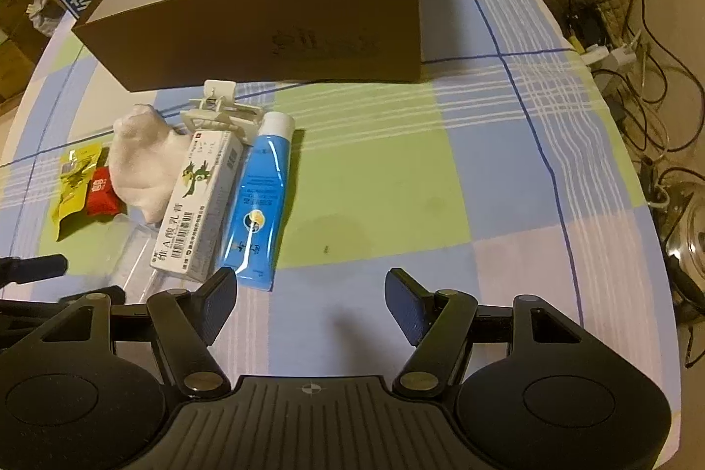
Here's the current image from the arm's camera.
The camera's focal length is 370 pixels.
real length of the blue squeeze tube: 140 mm
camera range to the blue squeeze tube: 285 mm
